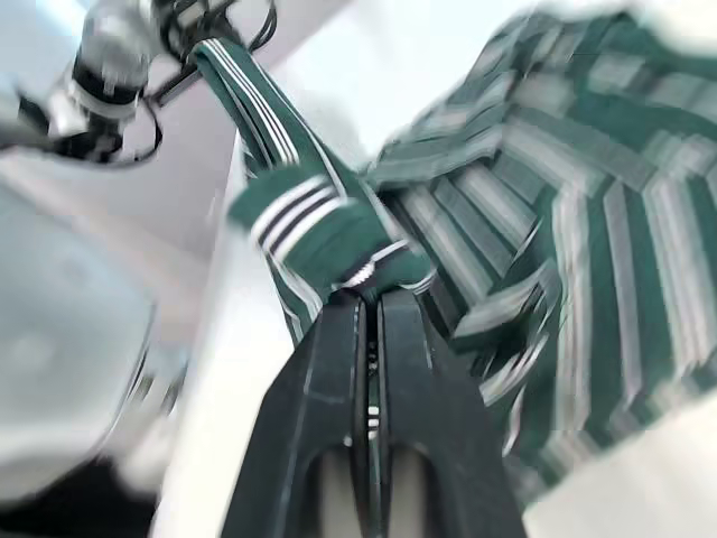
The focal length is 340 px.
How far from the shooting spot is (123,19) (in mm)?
292

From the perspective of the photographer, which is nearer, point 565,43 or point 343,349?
point 343,349

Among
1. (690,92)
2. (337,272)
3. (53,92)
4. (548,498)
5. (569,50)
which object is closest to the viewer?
(337,272)

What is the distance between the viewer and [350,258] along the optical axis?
0.282ft

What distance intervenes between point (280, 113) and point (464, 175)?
171 millimetres

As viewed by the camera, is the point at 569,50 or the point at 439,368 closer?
the point at 439,368

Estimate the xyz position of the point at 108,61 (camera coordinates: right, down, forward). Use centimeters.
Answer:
(-22.9, -20.8, 31.1)

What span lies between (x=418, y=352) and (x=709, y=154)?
8.16 inches

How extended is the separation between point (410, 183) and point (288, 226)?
0.197m

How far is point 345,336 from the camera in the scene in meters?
0.067

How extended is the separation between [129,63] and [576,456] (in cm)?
44.3

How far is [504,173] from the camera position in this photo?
22.6 centimetres

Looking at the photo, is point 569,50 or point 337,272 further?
point 569,50

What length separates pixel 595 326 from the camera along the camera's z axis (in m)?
0.154

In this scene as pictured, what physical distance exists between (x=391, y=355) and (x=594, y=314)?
0.455 ft

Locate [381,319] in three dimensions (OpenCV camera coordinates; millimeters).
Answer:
(5, 7, 72)

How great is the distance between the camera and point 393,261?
0.288 feet

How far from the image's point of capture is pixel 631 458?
12.7 cm

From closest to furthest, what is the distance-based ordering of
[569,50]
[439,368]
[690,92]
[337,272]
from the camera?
[439,368] → [337,272] → [690,92] → [569,50]

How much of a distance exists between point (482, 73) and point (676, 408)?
0.913 ft

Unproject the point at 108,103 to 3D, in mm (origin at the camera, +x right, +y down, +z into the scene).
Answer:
(-253, -186, 345)

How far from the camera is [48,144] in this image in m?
0.342

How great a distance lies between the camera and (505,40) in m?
0.286
